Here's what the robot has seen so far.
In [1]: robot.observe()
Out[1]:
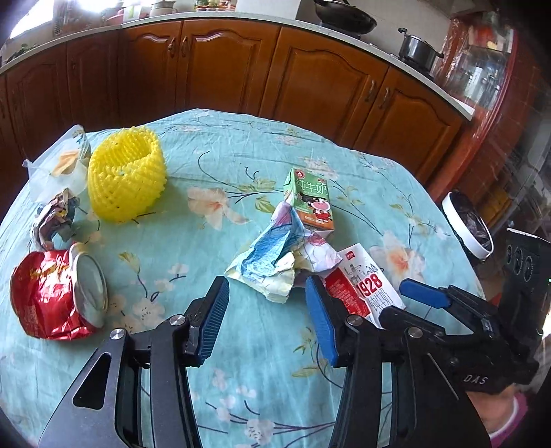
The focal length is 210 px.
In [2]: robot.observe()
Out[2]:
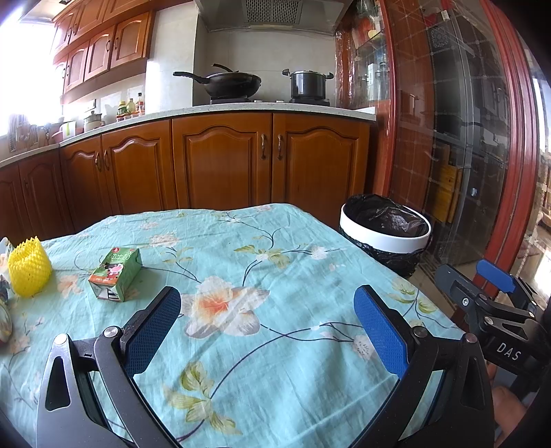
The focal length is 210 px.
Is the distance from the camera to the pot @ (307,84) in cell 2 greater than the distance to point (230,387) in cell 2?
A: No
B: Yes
B
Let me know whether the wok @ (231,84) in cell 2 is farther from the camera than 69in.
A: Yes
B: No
B
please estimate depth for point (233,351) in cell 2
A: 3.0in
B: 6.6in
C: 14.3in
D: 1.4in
B
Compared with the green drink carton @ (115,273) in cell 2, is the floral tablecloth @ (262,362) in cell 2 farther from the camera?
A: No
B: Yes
A
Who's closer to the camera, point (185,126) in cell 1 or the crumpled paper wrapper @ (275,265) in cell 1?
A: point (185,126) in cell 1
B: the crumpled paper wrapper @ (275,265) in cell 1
B
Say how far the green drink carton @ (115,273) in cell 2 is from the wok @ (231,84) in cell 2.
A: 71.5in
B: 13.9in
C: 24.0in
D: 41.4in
D
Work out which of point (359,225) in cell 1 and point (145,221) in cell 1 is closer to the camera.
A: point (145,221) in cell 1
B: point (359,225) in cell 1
A
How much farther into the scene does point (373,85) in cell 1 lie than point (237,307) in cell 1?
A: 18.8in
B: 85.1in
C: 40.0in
A
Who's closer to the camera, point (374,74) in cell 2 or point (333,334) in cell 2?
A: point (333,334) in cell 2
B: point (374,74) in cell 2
A
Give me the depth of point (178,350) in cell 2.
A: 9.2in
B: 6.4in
B
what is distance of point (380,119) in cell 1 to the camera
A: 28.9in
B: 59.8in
A
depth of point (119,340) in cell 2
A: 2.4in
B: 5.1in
A
